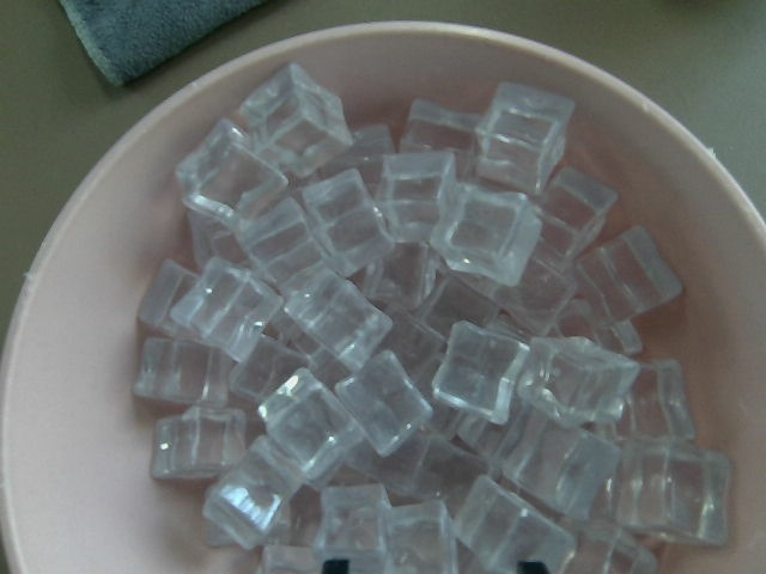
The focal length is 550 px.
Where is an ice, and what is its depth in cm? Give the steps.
Position in the image: (296, 120)
Edge pixels: (264, 83), (326, 161)
Apparent span = √((326 − 264)² + (161 − 83)²) = 100 px
Physical span ≈ 2.8 cm
Depth = focal length × physical span / apparent span = 550 × 2.8 / 100 = 15.4 cm
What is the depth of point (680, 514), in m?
0.148
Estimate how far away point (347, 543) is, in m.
0.165
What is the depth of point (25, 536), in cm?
13.6
